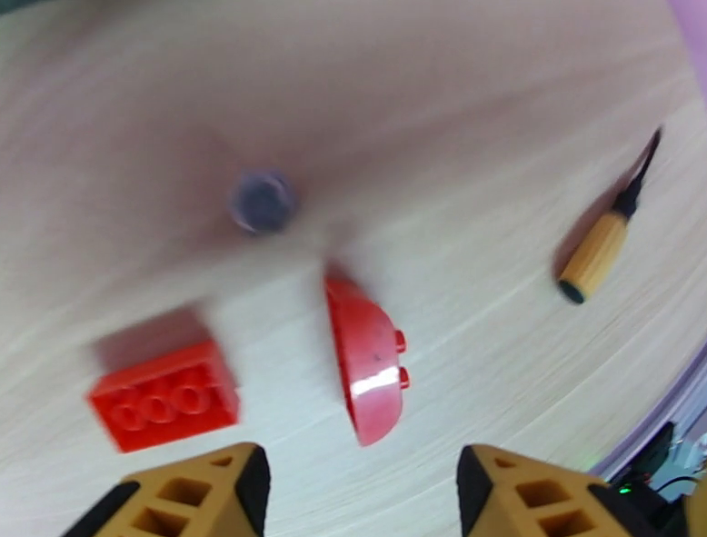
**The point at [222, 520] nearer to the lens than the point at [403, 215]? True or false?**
True

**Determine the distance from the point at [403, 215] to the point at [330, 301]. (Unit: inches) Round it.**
2

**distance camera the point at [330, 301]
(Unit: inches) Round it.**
6

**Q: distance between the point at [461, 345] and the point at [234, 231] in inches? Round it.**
5

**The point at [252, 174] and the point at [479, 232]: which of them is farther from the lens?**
point at [479, 232]

